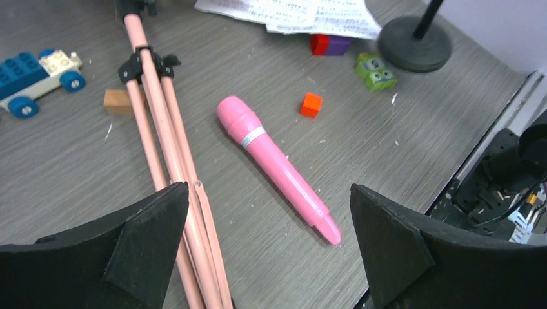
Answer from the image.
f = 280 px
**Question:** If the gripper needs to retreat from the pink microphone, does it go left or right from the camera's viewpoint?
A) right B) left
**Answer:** A

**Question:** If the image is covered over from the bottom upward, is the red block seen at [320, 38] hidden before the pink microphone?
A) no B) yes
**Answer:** A

